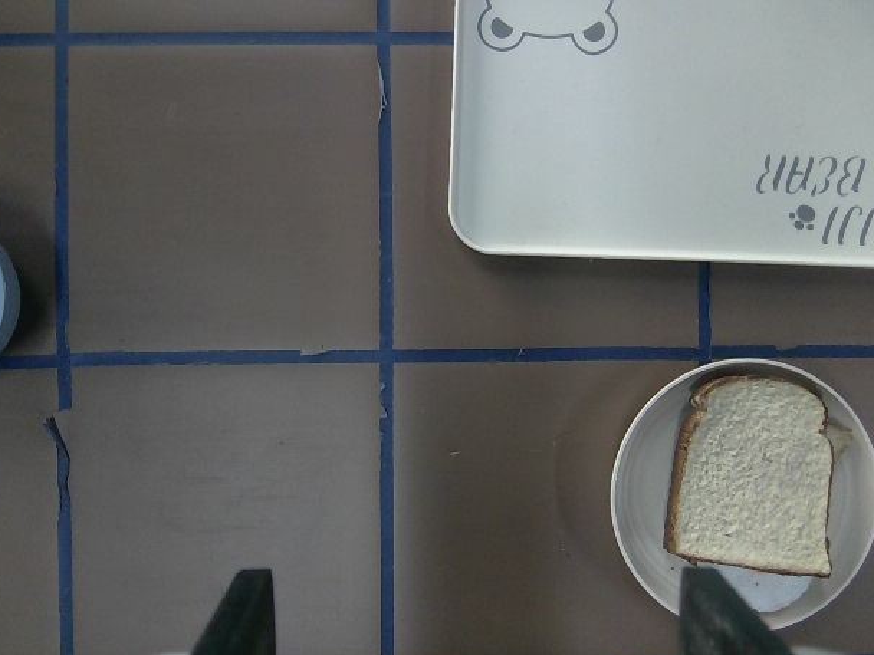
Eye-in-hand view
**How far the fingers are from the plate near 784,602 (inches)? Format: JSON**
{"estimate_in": 17.1}

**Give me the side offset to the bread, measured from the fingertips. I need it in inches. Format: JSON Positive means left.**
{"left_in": -8.7}

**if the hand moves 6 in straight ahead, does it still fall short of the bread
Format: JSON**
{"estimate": true}

